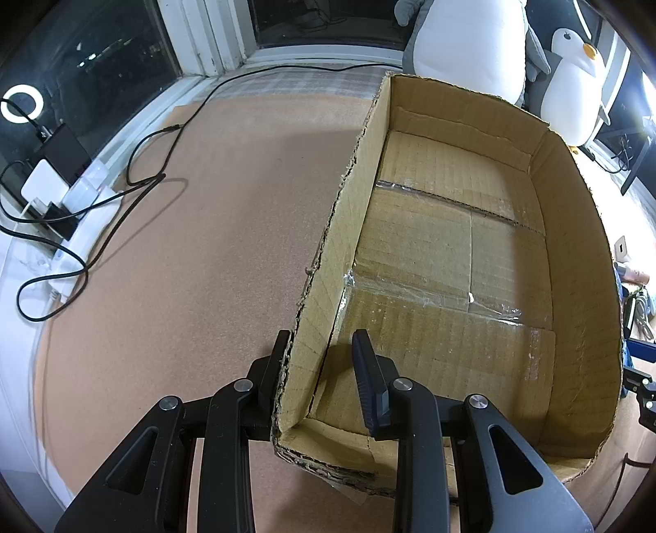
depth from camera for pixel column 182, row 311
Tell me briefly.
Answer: About 15.0 cm from the camera.
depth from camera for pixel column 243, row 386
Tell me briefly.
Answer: About 7.5 cm from the camera.
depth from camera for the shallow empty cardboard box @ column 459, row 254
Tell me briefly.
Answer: About 14.9 cm from the camera.
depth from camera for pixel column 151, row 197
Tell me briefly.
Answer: About 20.1 cm from the camera.
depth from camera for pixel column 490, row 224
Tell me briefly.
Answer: About 15.6 cm from the camera.
